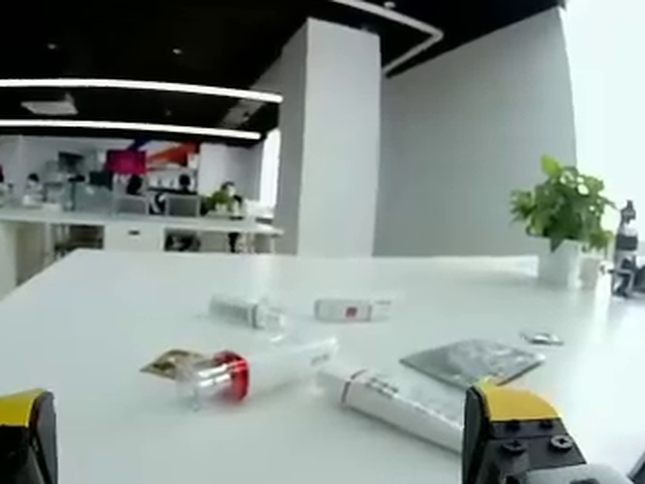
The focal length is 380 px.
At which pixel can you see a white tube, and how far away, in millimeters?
(392, 407), 280 millimeters

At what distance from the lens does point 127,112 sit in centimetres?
461.6

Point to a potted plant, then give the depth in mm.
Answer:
[559, 228], 950 mm

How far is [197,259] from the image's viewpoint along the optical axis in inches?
42.87

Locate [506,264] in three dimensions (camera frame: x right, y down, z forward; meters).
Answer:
(0.741, 0.097, 1.406)

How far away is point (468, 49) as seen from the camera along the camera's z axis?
301.4cm

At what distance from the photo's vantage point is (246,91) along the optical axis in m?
4.513

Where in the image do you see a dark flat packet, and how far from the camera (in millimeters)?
(472, 362), 420 millimeters

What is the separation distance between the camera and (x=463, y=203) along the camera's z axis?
3212 millimetres

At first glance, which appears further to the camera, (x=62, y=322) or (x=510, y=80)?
(x=510, y=80)

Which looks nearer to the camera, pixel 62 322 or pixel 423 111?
pixel 62 322

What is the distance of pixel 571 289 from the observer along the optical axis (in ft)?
2.941

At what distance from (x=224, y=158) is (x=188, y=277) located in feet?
15.100

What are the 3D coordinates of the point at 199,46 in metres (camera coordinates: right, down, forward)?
(-1.228, -2.066, 3.499)

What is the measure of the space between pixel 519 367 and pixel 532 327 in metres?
0.200

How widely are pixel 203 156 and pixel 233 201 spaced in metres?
0.817

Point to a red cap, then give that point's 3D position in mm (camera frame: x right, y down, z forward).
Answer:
(243,374), at (-64, 113, 306)

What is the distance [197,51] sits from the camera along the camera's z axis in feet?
11.871

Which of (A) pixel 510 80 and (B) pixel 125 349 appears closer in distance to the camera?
(B) pixel 125 349

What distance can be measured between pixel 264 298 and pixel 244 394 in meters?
0.390

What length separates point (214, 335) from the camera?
1.557 ft
